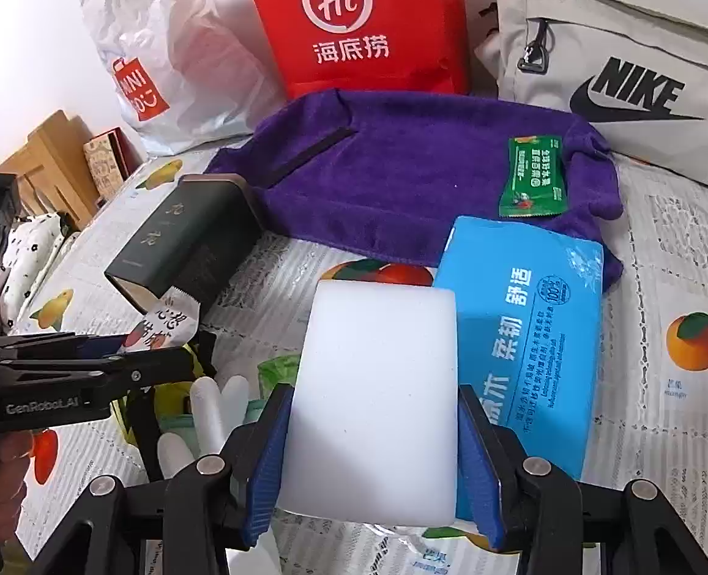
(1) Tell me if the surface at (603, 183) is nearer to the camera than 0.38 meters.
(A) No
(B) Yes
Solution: (B) Yes
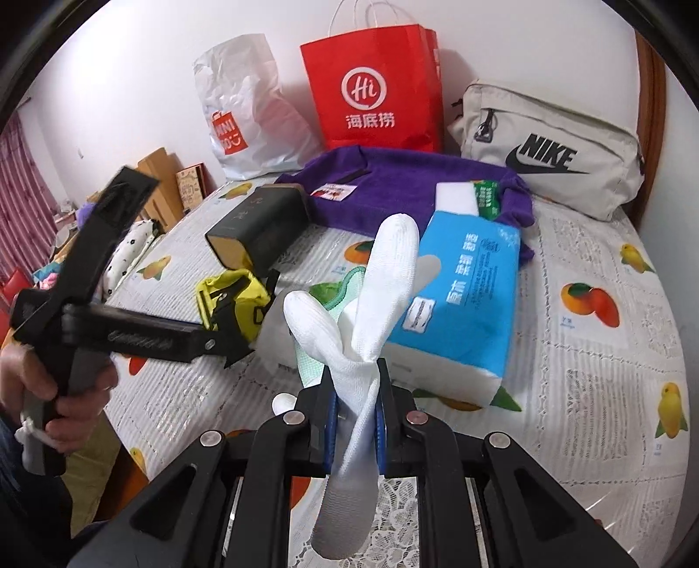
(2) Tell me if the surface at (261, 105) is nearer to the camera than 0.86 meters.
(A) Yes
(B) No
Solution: (A) Yes
